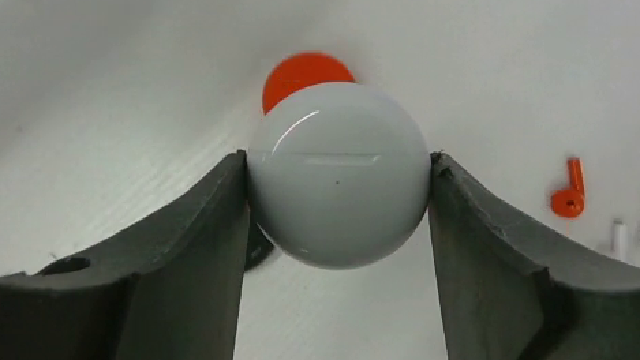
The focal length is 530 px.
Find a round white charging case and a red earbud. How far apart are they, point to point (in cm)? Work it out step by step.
Round white charging case: pixel (339, 171), depth: about 12.9 cm
Red earbud: pixel (569, 190), depth: about 27.0 cm
Offset in the image plane: about 11.8 cm
Depth offset = 27.0 - 12.9 = 14.1 cm
Distance = sqrt(offset in the image plane^2 + depth offset^2) = sqrt(11.8^2 + 14.1^2) = 18.4 cm
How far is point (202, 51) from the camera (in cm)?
28.6
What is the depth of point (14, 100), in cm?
27.6
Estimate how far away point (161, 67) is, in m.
0.28
